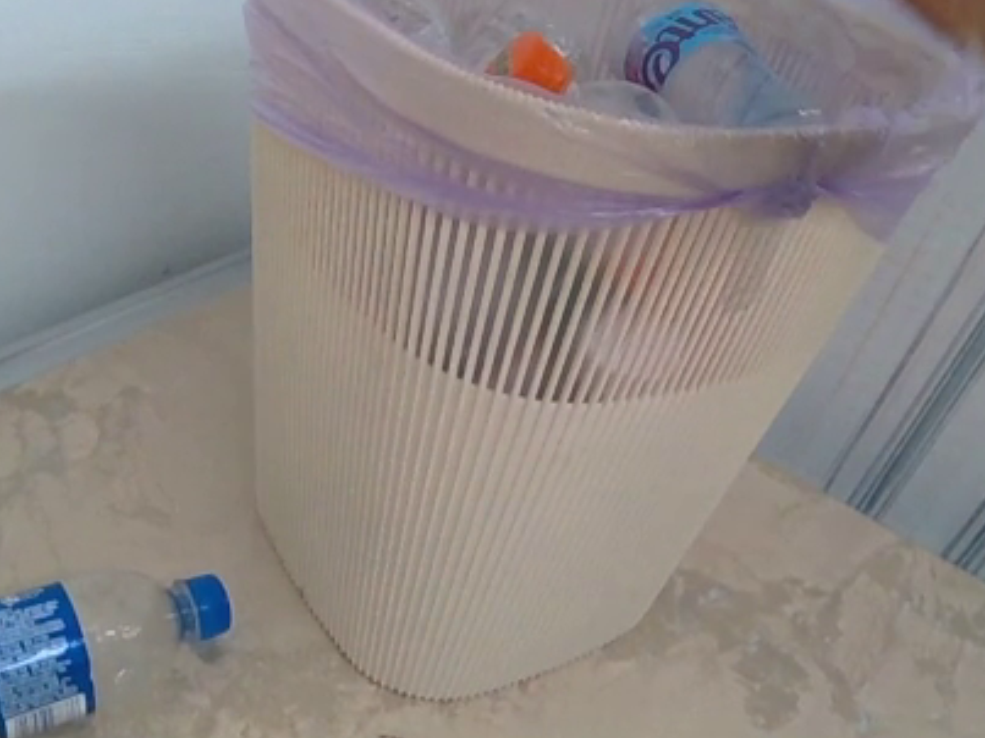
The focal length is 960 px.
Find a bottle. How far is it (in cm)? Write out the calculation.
Position in the image: (15, 665)
Edges: (26, 589), (62, 724)
Size in the image = sqrt((62 - 26)^2 + (724 - 589)^2) = 140 px
True size: about 6.0 cm
Distance = focal length * true size / size in the image = 960 * 6.0 / 140 = 41.1 cm
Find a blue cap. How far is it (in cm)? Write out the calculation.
Position in the image: (211, 602)
Edges: (203, 574), (217, 636)
Size in the image = sqrt((217 - 203)^2 + (636 - 574)^2) = 64 px
True size: about 3.0 cm
Distance = focal length * true size / size in the image = 960 * 3.0 / 64 = 45.0 cm
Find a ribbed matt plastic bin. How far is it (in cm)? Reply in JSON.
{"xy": [526, 372], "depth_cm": 33.5}
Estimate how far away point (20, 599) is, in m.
0.405
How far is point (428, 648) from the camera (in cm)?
44.2
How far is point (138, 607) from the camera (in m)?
0.422
